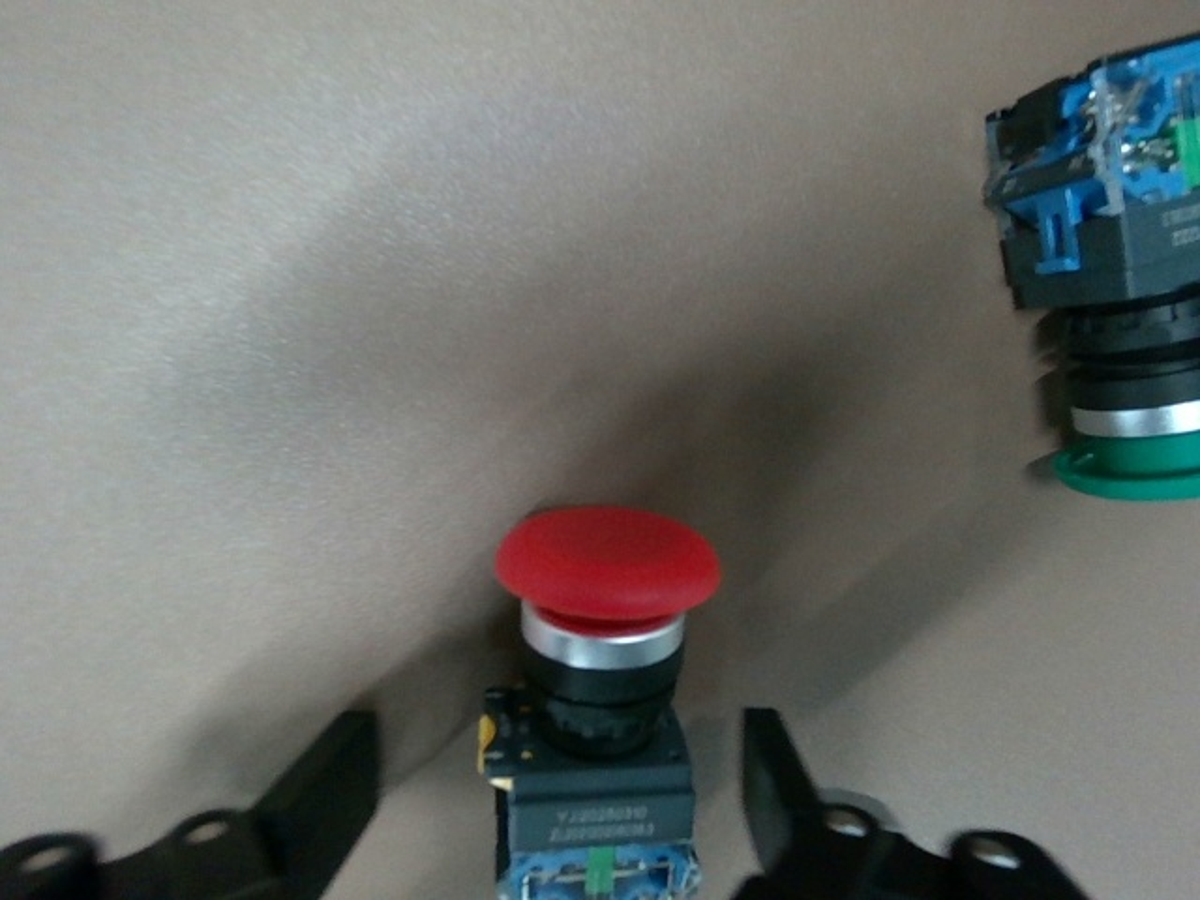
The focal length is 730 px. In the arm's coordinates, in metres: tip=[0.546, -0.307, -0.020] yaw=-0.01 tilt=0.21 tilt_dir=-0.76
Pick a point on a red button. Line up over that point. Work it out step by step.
Red button: at (602, 570)
Spot straight below the gripper: (560, 732)
Gap right in the picture: about 0.006 m
Gap up in the picture: about 0.051 m
Picture right, in the arm's axes = (cos(yaw), sin(yaw)) = (cos(-0.01), sin(-0.01)) = (1.000, -0.010)
Picture up, in the arm's axes = (-sin(yaw), cos(yaw)) = (0.010, 1.000)
Move = gap right * picture right + gap up * picture up = 0.006 * (1.000, -0.010) + 0.051 * (0.010, 1.000) = (0.007, 0.051) m
Target = tip + move = (0.546, -0.307) + (0.007, 0.051) = (0.553, -0.256) m
Length of the move = sqrt(0.007^2 + 0.051^2) = 0.051 m
Lined up already (within 0.02 m)? 0.051 >= 0.02, so no
